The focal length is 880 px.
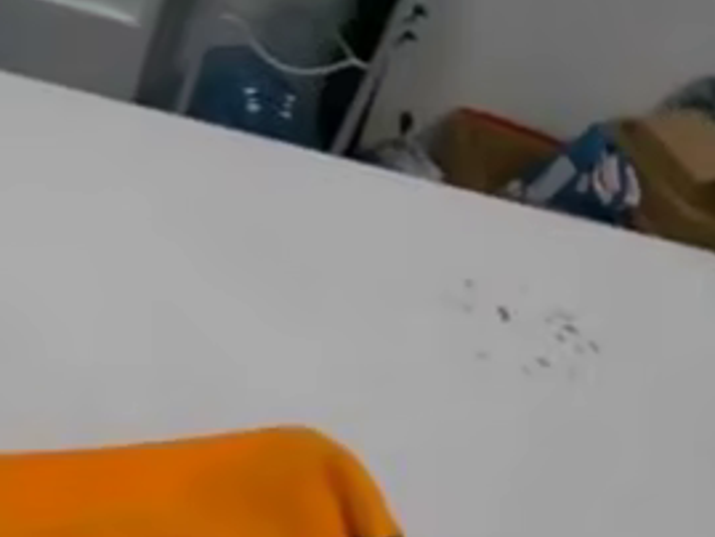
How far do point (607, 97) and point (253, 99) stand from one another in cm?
99.1

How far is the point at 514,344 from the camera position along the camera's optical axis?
536 millimetres

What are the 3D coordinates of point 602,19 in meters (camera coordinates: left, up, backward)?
(-0.571, 0.576, -2.147)

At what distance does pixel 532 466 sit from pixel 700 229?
71.71 inches

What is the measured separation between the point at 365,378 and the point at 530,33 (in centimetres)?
182.0

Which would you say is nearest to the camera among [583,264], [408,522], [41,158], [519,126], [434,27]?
[408,522]

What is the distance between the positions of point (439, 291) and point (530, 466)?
13.8cm

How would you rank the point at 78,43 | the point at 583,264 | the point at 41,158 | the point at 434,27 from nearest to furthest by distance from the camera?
the point at 41,158 → the point at 583,264 → the point at 78,43 → the point at 434,27

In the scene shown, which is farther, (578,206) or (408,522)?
(578,206)

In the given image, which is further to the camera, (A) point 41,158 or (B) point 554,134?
(B) point 554,134

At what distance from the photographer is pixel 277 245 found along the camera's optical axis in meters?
0.508

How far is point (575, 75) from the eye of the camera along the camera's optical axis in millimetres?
2220

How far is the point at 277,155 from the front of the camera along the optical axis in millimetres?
593

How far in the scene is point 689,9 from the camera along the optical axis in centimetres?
218.6

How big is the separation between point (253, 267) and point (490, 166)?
1.795m

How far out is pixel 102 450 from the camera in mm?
315

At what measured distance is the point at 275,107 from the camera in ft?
5.799

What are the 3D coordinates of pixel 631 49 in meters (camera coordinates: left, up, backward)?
(-0.663, 0.526, -2.219)

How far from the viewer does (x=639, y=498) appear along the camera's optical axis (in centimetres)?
46.5

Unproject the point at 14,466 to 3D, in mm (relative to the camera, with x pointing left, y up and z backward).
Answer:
(121, -70, -299)

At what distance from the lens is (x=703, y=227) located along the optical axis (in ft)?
6.929

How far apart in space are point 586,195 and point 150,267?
5.692ft

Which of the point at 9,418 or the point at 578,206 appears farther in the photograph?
the point at 578,206
